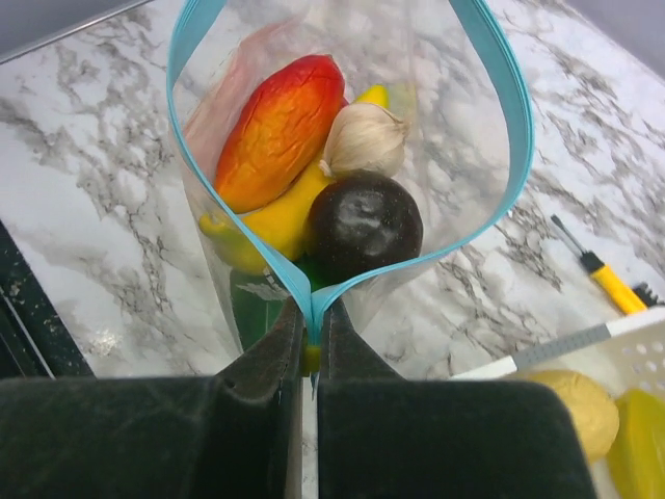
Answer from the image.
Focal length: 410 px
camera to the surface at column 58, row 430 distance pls 31 mm
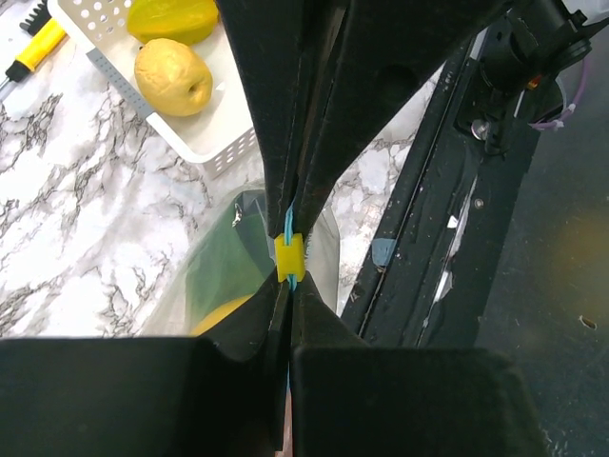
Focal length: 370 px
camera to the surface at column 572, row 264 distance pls 463 mm
